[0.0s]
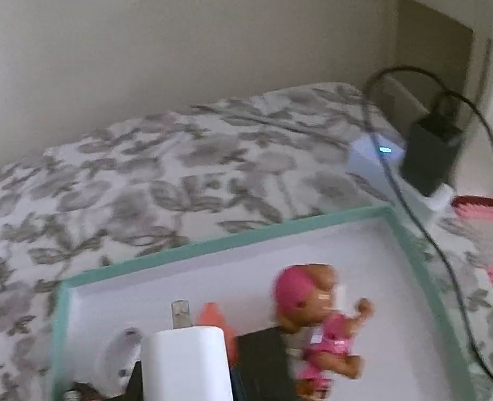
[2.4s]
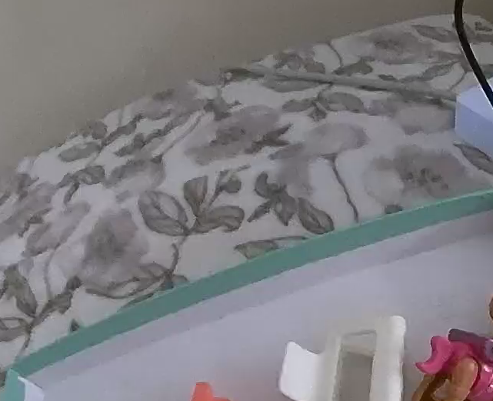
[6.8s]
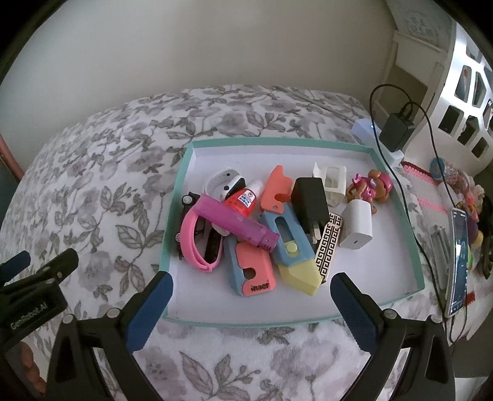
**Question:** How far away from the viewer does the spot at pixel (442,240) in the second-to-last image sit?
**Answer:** It's about 224mm away.

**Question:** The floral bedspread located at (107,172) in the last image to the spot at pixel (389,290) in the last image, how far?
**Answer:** roughly 472mm

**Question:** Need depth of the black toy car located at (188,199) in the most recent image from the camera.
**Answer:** Maybe 194mm.

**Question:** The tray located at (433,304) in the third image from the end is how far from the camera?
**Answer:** Estimated at 216mm.

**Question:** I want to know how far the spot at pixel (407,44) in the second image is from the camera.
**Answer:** Depth: 403mm.

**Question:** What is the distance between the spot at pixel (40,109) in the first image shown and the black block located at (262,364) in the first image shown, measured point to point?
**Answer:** roughly 508mm

